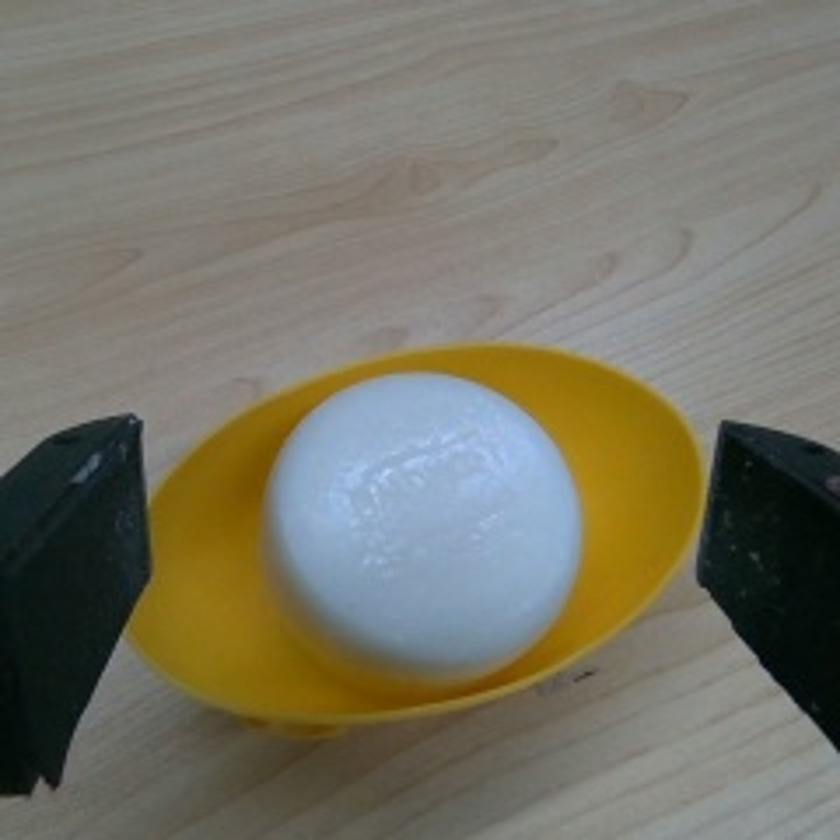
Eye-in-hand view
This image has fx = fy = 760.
Tell me how wide the white round soap is. No need to be exact.
61 mm.

How far away does the yellow bowl sit from the point where this was shot? No need to be exact.
158 mm.

